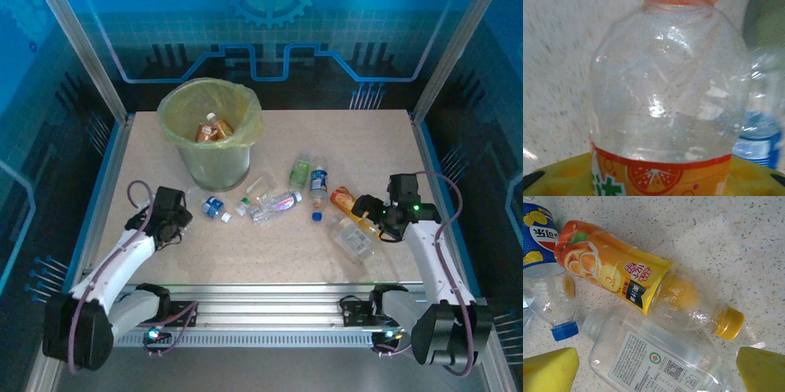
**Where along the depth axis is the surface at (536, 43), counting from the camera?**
Looks like 13.6 cm.

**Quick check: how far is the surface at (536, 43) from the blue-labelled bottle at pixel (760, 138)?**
Roughly 21.2 cm in a straight line.

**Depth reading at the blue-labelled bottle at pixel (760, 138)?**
It's roughly 13.8 cm from the lens.

